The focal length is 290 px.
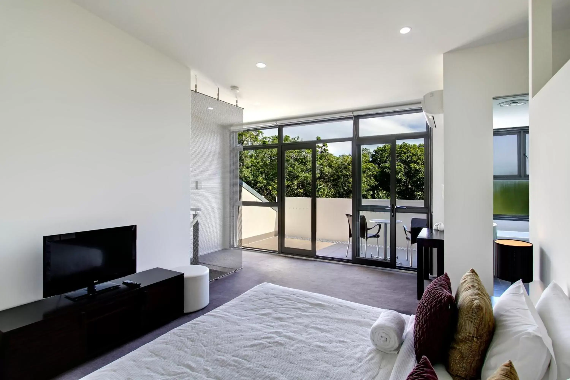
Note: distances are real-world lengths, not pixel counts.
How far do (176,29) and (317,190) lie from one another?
11.9ft

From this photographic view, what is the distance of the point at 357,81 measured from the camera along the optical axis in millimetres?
3844

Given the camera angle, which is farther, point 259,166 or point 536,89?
point 259,166

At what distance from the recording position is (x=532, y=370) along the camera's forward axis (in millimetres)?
985

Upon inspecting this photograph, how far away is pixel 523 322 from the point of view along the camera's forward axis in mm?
1157

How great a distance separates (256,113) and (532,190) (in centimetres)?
439

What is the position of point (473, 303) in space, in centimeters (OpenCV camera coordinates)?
(80, 48, 124)

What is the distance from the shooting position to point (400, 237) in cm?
486

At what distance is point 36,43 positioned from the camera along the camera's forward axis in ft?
7.13

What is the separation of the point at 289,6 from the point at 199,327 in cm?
243

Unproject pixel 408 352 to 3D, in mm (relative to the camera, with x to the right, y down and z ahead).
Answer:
(611, 805, 1438)

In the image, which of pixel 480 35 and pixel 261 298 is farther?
pixel 480 35

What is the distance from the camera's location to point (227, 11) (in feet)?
7.89

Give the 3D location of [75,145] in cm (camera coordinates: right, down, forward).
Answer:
(-175, -37, 241)

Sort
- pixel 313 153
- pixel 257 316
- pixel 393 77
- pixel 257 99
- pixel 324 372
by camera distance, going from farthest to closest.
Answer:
pixel 313 153
pixel 257 99
pixel 393 77
pixel 257 316
pixel 324 372

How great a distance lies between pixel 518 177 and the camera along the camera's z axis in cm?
357

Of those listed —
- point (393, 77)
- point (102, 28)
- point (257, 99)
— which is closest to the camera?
point (102, 28)

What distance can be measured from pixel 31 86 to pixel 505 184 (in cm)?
487

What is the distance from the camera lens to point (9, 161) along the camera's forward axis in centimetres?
203

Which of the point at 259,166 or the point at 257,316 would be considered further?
the point at 259,166

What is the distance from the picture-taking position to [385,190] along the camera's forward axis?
4.89m

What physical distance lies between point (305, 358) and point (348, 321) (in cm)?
45

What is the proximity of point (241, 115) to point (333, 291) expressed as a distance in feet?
9.70
